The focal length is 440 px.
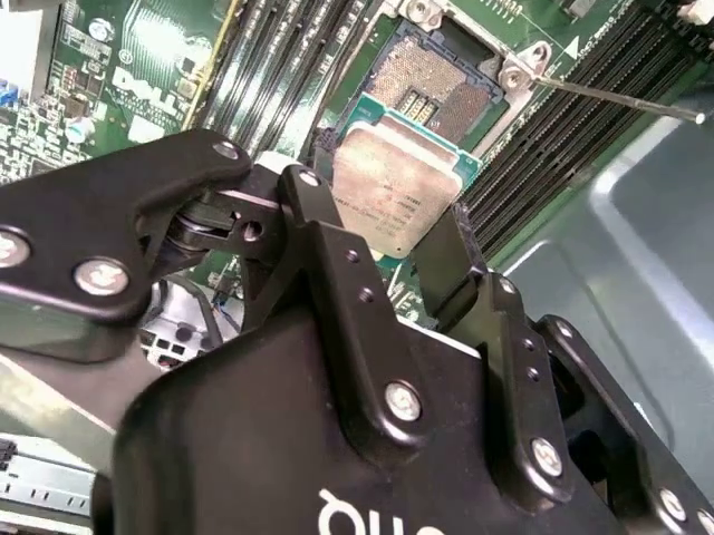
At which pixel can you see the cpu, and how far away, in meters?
(393, 184), 0.148 meters

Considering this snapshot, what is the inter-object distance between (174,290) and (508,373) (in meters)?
0.234

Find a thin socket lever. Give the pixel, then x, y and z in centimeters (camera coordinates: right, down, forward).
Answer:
(608, 94), at (8.2, -5.6, 14.1)

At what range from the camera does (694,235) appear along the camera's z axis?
0.160 metres

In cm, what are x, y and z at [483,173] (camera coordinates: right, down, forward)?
(6.0, -4.3, 20.7)

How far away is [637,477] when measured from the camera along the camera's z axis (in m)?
0.088

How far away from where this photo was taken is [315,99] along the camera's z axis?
0.605ft

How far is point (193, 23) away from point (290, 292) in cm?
13.1

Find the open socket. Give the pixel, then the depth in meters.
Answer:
(433, 80), 0.178 meters

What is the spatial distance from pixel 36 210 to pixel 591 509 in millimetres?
105

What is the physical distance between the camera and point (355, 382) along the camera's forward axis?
66mm

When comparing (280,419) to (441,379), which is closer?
(280,419)

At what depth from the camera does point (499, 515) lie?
0.067 metres

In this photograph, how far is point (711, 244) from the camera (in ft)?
0.502

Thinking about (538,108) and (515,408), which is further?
(538,108)

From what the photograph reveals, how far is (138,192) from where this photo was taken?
8.0 centimetres

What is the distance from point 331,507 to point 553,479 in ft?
0.123

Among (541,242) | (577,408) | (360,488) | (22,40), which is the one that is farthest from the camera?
(541,242)

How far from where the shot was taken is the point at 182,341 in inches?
11.58

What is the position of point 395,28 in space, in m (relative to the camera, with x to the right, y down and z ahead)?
(0.016, -0.091, 0.168)
